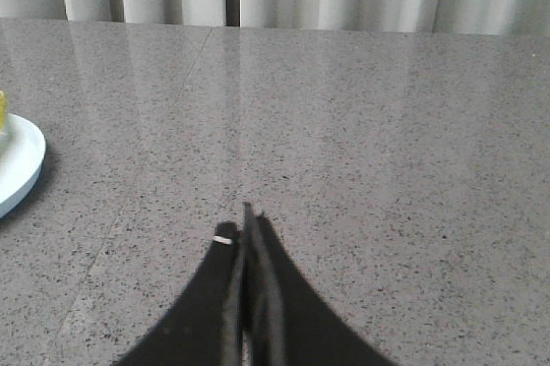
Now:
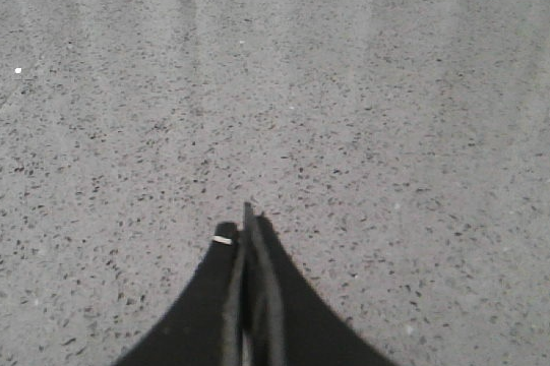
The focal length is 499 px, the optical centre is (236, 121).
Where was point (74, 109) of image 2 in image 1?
[146, 273]
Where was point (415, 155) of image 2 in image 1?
[414, 344]
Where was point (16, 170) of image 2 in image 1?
[105, 336]
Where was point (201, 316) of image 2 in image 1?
on the gripper
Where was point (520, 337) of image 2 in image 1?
out of view
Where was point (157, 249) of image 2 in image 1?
out of view
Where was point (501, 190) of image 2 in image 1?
out of view
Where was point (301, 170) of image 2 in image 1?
hidden
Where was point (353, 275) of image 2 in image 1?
out of view
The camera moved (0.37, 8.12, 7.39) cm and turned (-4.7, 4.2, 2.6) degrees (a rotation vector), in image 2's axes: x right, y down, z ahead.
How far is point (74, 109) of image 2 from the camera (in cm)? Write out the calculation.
Match in image 1: (146, 273)
Lens distortion: small
Corrected for the turn = (146, 273) rotated by (4.7, -4.2, -2.6) degrees = (116, 236)
Disparity in y = 236 - 109 = 127 px
Pixels from centre = 236 - 121 = 115 px
Depth = (focal length × move down - pixels from centre × move ahead) / disparity = (499 × 8.12 - 115 × 7.39) / 127 = (4051.88 - 849.85) / 127 = 3202.03 / 127 = 25.2 cm
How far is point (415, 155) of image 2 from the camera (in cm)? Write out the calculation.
Match in image 1: (414, 344)
Lens distortion: small
Corrected for the turn = (414, 344) rotated by (4.7, -4.2, -2.6) degrees = (377, 285)
Disparity in y = 285 - 155 = 130 px
Pixels from centre = 285 - 121 = 164 px
Depth = (focal length × move down - pixels from centre × move ahead) / disparity = (499 × 8.12 - 164 × 7.39) / 130 = (4051.88 - 1211.96) / 130 = 2839.92 / 130 = 21.8 cm
